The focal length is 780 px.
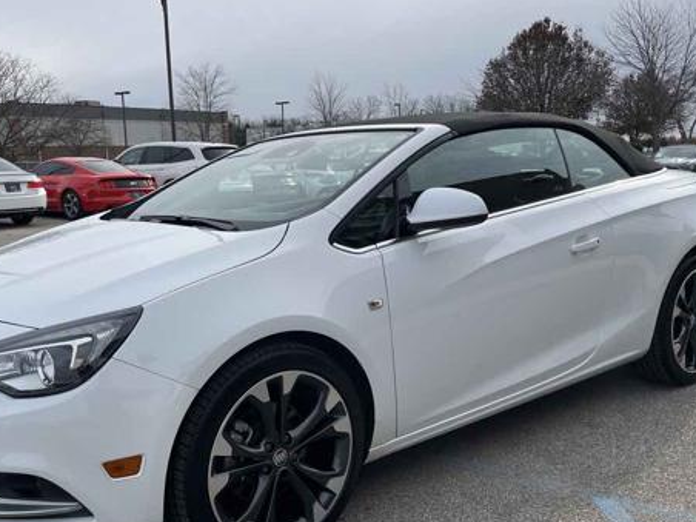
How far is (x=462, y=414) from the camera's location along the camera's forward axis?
3106 mm

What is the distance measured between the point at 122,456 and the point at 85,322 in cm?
40

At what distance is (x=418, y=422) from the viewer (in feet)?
9.67

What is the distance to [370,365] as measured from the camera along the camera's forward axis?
2727mm

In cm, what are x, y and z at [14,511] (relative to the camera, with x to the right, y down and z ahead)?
(-97, 73, 217)

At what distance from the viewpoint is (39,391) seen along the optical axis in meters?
2.13

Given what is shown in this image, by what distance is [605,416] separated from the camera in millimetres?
3882

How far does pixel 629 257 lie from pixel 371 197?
1525 millimetres

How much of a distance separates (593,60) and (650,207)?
137 feet

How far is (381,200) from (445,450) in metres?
1.25

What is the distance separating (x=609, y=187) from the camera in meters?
3.90

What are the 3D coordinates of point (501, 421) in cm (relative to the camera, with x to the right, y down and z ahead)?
(75, 79, 384)

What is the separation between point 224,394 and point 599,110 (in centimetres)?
4359

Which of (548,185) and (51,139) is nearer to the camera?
(548,185)

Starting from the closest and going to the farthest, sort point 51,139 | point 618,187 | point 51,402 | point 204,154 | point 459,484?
point 51,402, point 459,484, point 618,187, point 204,154, point 51,139

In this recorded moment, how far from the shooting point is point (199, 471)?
90.3 inches

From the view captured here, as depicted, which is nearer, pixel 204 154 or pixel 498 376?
pixel 498 376

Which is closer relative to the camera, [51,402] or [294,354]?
[51,402]

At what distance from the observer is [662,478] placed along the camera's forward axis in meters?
3.22

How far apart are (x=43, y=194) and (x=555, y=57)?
114 ft

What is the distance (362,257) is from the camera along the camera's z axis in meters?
2.78

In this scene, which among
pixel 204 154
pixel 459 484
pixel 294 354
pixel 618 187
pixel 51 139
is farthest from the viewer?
pixel 51 139

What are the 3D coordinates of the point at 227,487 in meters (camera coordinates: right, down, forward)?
(-0.38, 0.72, 2.42)
